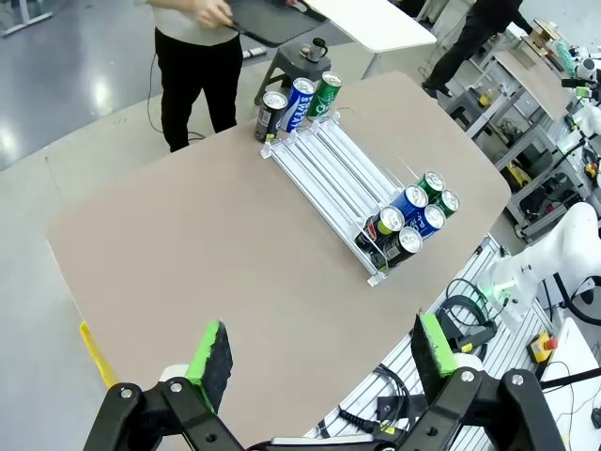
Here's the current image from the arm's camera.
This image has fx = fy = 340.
Q: Tell me how far it is between the table at (188, 235) and the spot at pixel (297, 395).
A: About 0.35 m.
Q: nearer the camera? the spot at pixel (270, 287) or the spot at pixel (383, 37)
A: Looks like the spot at pixel (270, 287).
Q: how about the table at (188, 235), is it farther than 0.3 m from the camera
Reply YES or NO.
A: YES
